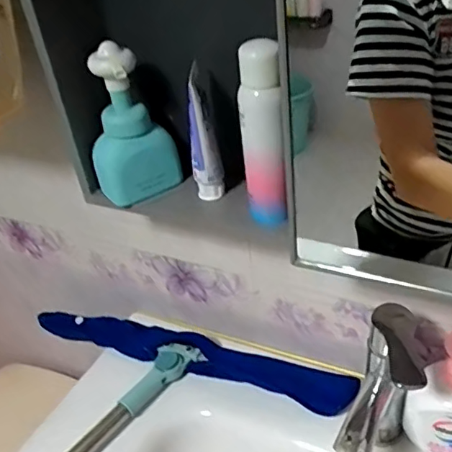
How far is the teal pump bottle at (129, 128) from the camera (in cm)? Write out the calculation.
Edges: (98, 45), (160, 194)
Actual span ≈ 16.0 cm
Span in pixels = √((160 − 98)² + (194 − 45)²) = 161 px
Focal length ≈ 540 px
Depth = focal length × actual span ÷ span in pixels = 540 × 16.0 ÷ 161 = 53.7 cm
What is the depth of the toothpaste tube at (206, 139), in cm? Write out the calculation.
Edges: (192, 61), (213, 201)
Actual span ≈ 13.5 cm
Span in pixels = √((213 − 192)² + (201 − 61)²) = 142 px
Depth = focal length × actual span ÷ span in pixels = 540 × 13.5 ÷ 142 = 51.3 cm
